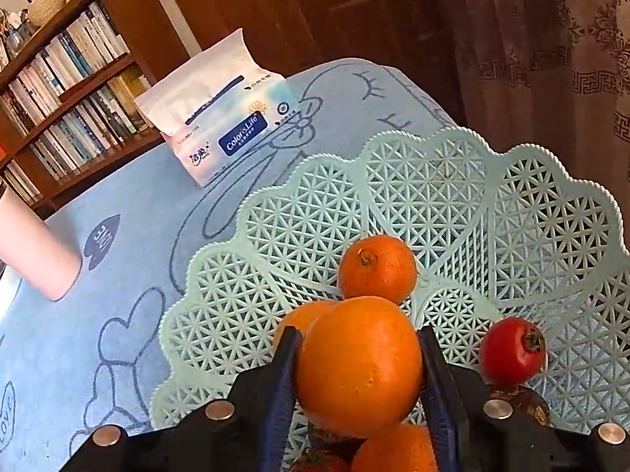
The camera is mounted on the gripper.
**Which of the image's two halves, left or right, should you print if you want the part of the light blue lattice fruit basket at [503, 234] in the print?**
Right.

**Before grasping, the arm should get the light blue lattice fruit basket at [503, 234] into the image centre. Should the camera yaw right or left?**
Right.

